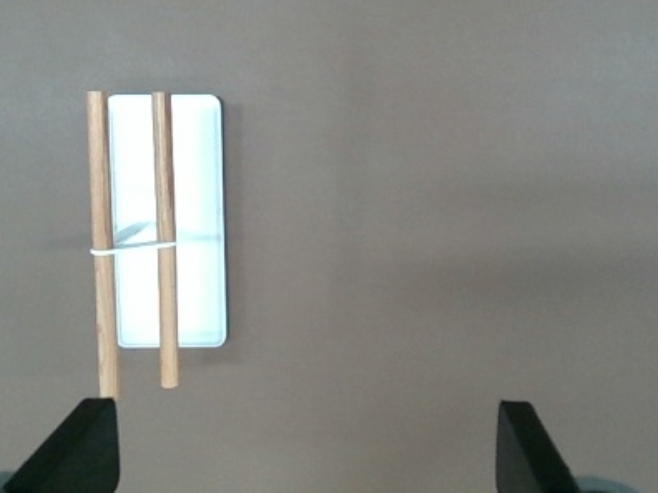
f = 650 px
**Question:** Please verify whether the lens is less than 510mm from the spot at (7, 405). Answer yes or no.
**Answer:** No.

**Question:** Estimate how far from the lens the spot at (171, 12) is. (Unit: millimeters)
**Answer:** 588mm.

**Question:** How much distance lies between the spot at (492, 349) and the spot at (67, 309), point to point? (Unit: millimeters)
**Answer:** 419mm.

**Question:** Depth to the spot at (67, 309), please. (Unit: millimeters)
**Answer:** 638mm.

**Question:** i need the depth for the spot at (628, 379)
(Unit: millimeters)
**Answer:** 652mm.

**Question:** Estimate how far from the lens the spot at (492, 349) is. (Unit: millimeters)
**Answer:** 646mm.

